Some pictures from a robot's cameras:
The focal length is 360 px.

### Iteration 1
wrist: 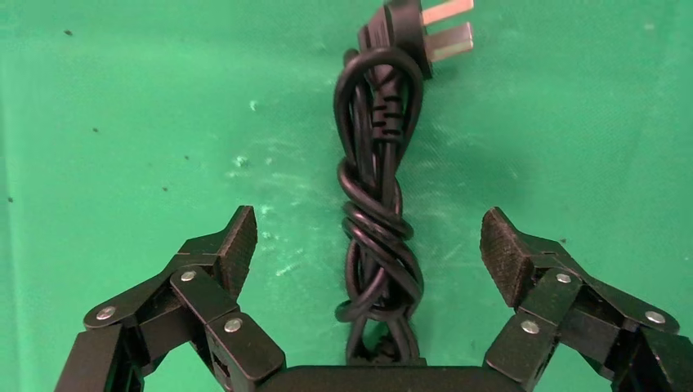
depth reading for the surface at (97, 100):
19 cm
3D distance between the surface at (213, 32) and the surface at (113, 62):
6 cm
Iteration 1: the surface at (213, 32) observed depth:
18 cm
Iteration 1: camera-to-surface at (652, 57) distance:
16 cm

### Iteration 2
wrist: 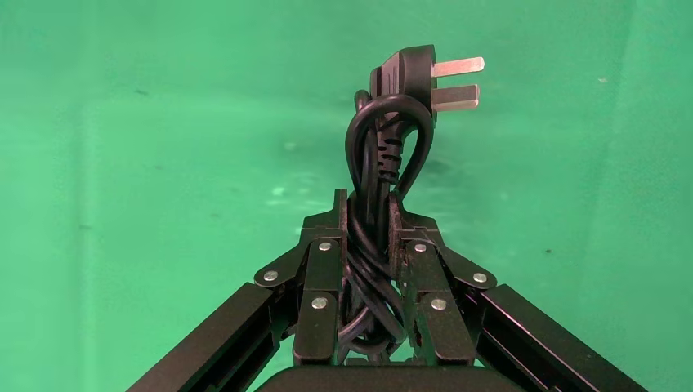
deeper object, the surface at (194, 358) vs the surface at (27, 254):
The surface at (27, 254)
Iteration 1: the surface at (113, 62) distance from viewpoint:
18 cm
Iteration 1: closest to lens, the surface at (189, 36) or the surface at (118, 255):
The surface at (189, 36)
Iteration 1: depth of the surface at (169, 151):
19 cm
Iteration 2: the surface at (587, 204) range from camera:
21 cm
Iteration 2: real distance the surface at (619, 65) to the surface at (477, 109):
8 cm
